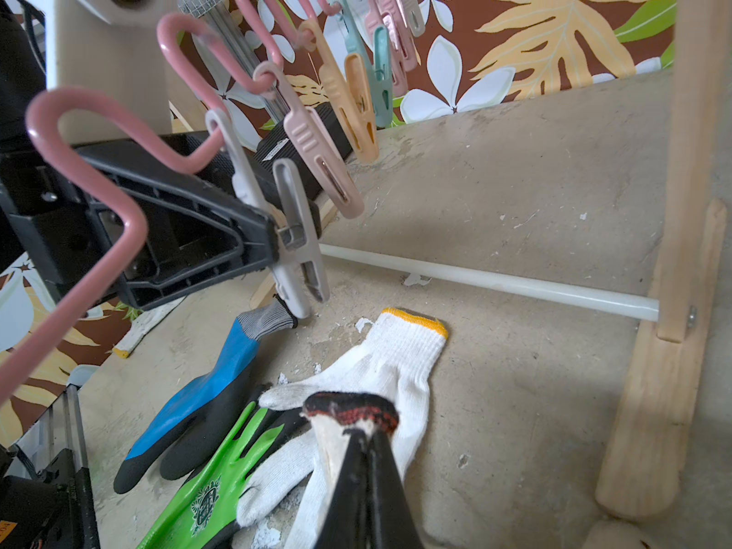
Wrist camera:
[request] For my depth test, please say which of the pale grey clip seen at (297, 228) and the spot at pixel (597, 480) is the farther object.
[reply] spot at pixel (597, 480)
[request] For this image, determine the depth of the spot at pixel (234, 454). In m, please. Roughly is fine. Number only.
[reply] 0.29
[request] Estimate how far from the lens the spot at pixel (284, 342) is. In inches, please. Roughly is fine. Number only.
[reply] 15
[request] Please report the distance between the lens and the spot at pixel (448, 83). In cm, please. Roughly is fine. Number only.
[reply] 54
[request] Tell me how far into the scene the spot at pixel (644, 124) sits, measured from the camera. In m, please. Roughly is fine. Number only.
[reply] 0.31
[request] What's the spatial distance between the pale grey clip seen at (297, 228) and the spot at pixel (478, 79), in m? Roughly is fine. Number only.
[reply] 0.52
